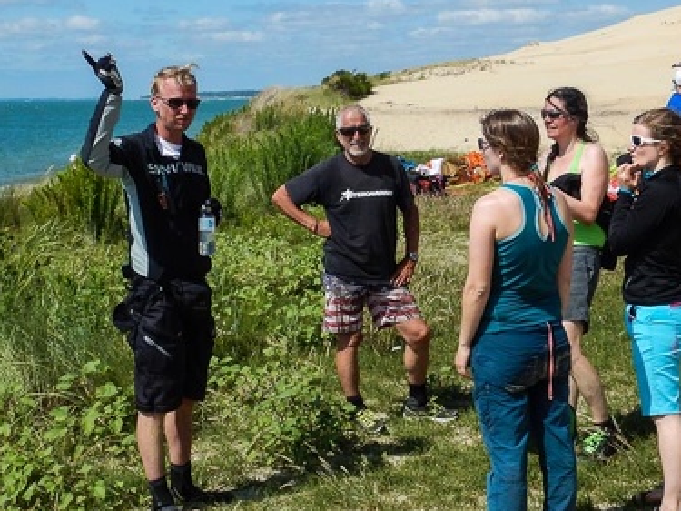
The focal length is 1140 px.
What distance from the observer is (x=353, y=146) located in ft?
21.8

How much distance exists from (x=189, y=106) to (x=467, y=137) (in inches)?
809

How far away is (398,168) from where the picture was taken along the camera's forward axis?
679 cm

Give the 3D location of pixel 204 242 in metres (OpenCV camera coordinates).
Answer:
(-0.63, -0.06, 5.36)

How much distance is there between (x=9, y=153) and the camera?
194 ft

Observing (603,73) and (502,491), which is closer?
(502,491)

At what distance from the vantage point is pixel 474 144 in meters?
23.3

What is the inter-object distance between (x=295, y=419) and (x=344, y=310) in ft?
2.88

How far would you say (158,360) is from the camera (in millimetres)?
5241

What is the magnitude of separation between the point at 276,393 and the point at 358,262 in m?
0.94

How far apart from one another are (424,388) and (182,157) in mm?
2255

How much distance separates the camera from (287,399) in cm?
606

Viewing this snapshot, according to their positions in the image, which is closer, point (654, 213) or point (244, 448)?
point (654, 213)

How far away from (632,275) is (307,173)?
2.40 meters

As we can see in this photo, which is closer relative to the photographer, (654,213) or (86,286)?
(654,213)

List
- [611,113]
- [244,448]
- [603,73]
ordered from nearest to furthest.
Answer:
[244,448]
[611,113]
[603,73]

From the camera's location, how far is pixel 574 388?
6.09 m

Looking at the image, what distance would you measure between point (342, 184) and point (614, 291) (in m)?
3.97

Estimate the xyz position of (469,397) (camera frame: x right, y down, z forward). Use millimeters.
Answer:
(799, 877, 7051)

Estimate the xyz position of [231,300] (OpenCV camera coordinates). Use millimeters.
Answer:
(-793, 332, 8391)

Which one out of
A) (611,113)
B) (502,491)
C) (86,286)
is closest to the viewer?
(502,491)

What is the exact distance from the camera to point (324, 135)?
17.4m

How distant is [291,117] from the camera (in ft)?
79.5
